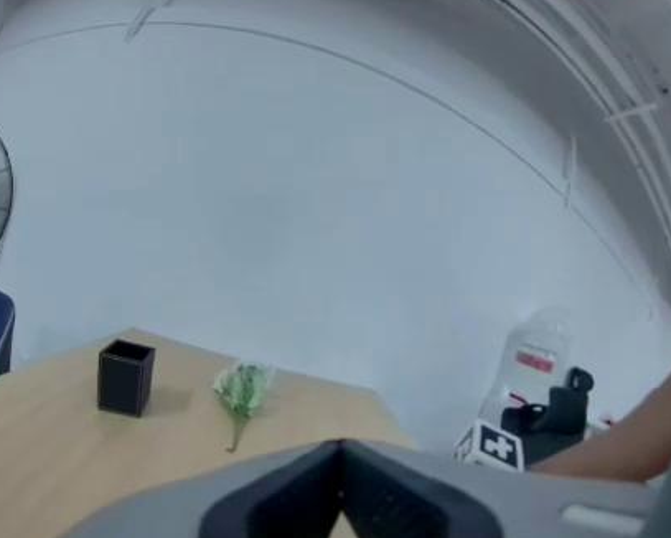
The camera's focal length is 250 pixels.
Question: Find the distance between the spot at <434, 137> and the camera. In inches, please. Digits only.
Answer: 44.2

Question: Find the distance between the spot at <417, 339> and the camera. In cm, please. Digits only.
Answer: 102.0

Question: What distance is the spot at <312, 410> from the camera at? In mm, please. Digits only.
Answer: 626

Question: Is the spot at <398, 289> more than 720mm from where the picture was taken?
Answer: Yep.

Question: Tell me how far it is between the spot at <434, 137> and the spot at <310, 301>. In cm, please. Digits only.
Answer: 96.7

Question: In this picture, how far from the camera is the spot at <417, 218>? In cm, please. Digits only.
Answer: 106.3

